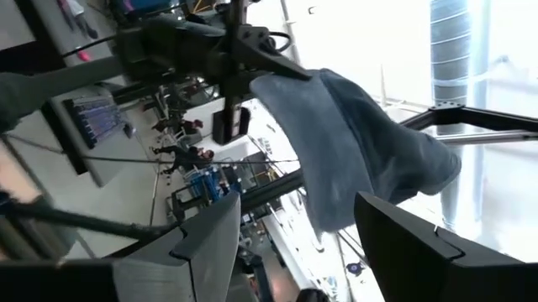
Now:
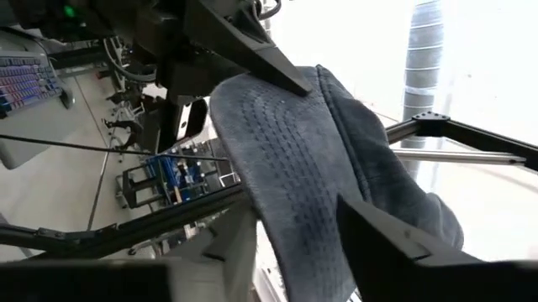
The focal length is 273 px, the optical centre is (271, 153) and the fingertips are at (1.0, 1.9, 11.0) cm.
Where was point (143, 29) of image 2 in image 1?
[209, 62]
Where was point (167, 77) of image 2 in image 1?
[224, 89]
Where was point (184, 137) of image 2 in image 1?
[237, 134]
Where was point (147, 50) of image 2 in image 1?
[212, 74]
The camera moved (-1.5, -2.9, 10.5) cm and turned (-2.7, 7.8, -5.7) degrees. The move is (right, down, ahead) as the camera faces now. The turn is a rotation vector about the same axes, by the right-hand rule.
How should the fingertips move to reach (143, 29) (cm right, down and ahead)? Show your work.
Match in image 1: (209, 62)
Lens distortion: small
Without the rotation = (209, 62) rotated by (2.7, -7.8, 5.7) degrees = (178, 36)
Parallax in x = 178 - 143 = 35 px
Pixels from centre = 178 - 271 = -93 px
Depth = (focal length * move right - pixels from centre * move ahead) / parallax = (273 * (-1.5) - (-93) * 10.5) / 35 = (-409.5 - (-976.5)) / 35 = 567 / 35 = 16.2 cm
Right of the camera ≈ -7.7 cm
Down from the camera ≈ -7.5 cm
Offset = (right, down, depth) - fingertips = (-7.7, -7.5, 16.2) - (1.0, 1.9, 11.0) = (-8.7, -9.4, 5.2) cm
Would the fingertips close on that exact spot? no
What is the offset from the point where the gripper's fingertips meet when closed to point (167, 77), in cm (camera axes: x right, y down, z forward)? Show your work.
Match in image 1: (224, 89)
Lens distortion: small
Without the rotation = (224, 89) rotated by (2.7, -7.8, 5.7) degrees = (191, 66)
Parallax in x = 191 - 167 = 24 px
Pixels from centre = 191 - 271 = -80 px
Depth = (focal length * move right - pixels from centre * move ahead) / parallax = (273 * (-1.5) - (-80) * 10.5) / 24 = (-409.5 - (-840)) / 24 = 430.5 / 24 = 17.9 cm
Right of the camera = (x - centre x) * depth / focal length = (167 - 271) * 17.9 / 273 = -6.8 cm
Down from the camera = (y - centre y) * depth / focal length = (77 - 153) * 17.9 / 273 = -5.0 cm
Offset = (right, down, depth) - fingertips = (-6.8, -5.0, 17.9) - (1.0, 1.9, 11.0) = (-7.8, -6.9, 6.9) cm
Would the fingertips close on that exact spot? no
